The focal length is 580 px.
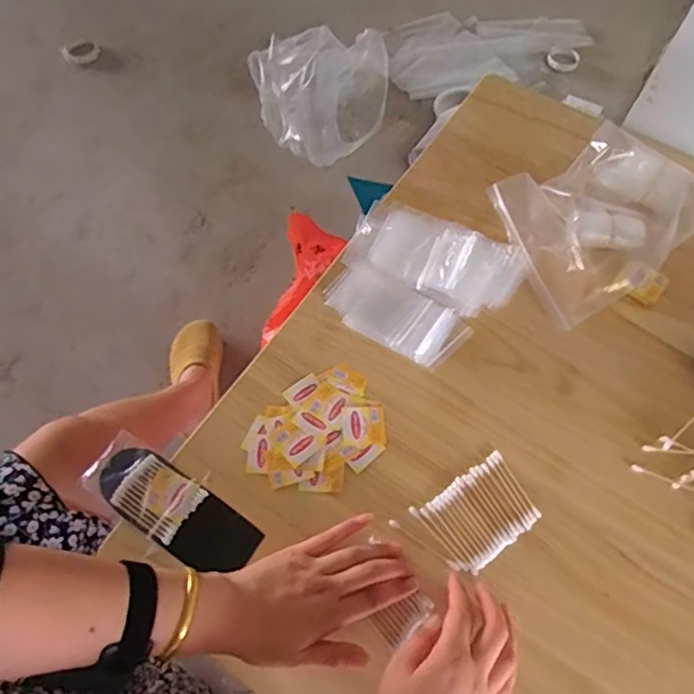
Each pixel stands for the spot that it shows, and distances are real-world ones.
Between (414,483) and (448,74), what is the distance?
1.301 metres

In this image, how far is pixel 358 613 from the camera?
48.3 centimetres

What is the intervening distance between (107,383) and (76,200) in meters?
0.419

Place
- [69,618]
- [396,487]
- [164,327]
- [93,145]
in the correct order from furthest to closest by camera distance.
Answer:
[93,145] → [164,327] → [396,487] → [69,618]

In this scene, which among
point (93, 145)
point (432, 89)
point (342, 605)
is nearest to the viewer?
point (342, 605)

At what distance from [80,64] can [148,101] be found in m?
0.213

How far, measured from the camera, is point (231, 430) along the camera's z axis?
578 millimetres

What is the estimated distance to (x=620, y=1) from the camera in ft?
5.590

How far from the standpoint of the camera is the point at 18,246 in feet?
4.018

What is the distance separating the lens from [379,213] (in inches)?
27.03

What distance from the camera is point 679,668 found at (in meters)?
0.488

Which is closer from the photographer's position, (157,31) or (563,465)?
(563,465)

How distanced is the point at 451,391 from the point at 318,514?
185 mm

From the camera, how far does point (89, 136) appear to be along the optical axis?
135.9cm

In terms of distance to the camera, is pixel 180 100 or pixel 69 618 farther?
pixel 180 100

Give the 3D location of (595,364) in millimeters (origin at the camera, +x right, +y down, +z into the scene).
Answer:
(264, 19, 613)

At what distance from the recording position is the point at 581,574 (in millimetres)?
527

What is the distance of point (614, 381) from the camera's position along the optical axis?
0.605 meters

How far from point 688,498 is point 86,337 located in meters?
1.048

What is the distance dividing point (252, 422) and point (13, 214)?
967 millimetres

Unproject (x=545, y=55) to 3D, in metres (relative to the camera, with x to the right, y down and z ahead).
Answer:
(0.544, -0.799, 1.580)

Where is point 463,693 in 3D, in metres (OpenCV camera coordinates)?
(0.084, 0.249, 0.414)

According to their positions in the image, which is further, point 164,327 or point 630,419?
point 164,327
